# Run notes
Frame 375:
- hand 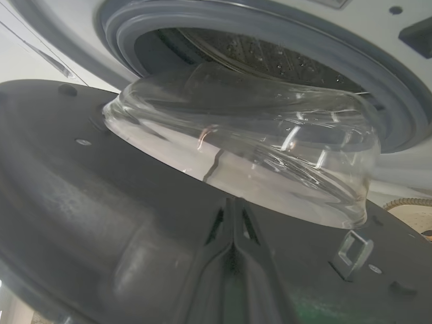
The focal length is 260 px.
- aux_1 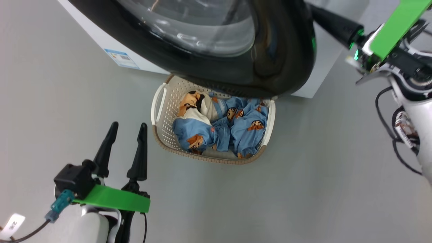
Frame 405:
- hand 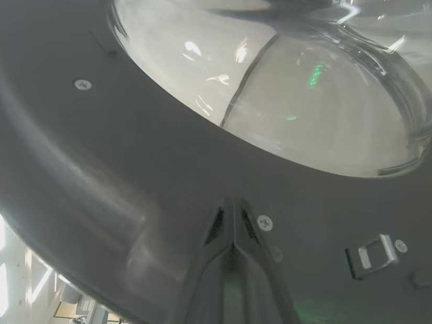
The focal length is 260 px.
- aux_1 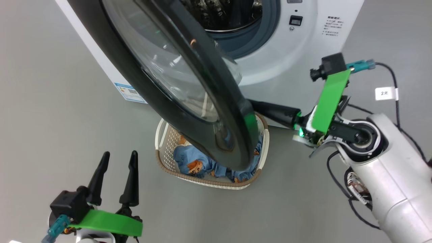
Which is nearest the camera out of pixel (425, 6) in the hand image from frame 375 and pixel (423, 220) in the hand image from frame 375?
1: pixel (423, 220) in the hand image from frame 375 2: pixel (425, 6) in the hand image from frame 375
2
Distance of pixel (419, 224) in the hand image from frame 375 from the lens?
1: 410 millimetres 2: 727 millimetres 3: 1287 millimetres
1
